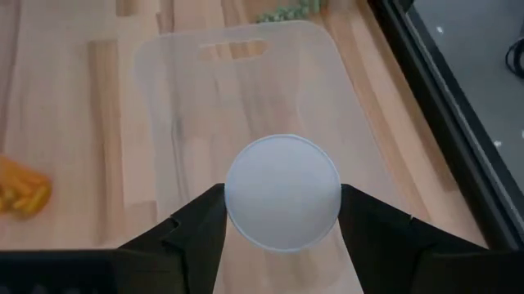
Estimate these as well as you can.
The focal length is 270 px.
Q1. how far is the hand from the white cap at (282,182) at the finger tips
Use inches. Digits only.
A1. 0.4

